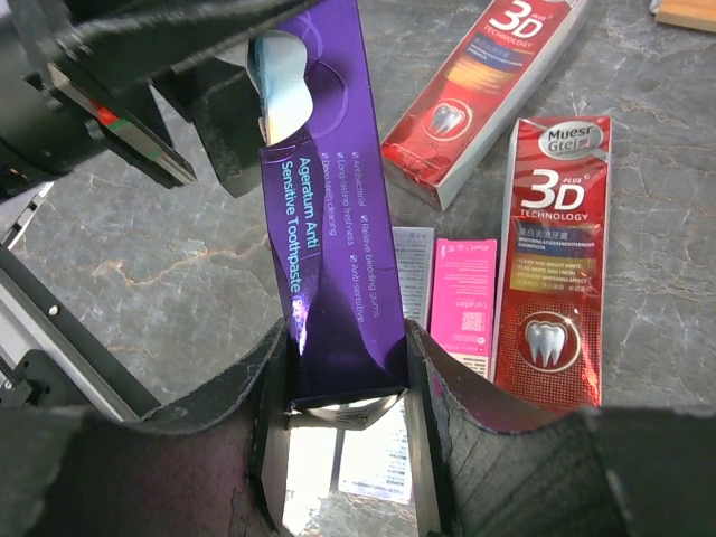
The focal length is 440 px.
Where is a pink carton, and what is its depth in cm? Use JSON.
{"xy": [465, 263], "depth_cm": 28.0}
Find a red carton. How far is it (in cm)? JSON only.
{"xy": [550, 285], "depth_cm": 25.6}
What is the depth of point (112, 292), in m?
0.406
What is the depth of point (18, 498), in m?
0.031
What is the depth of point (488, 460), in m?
0.053
